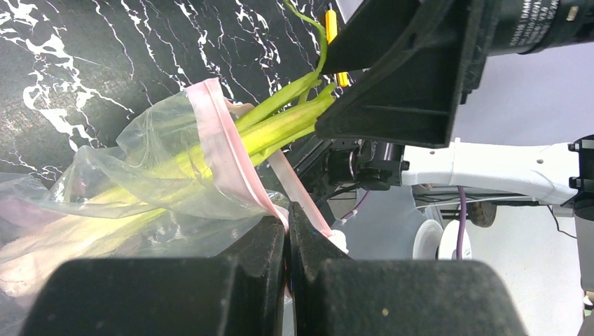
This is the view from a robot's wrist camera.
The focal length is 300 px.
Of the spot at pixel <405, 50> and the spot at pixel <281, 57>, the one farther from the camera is the spot at pixel <281, 57>.
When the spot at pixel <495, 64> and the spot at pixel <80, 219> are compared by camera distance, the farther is the spot at pixel <495, 64>.
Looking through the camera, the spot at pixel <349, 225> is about 58.3 centimetres away.
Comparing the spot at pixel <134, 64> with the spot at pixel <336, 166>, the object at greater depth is the spot at pixel <336, 166>.
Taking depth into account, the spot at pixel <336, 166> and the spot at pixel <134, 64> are 32.3 centimetres apart.
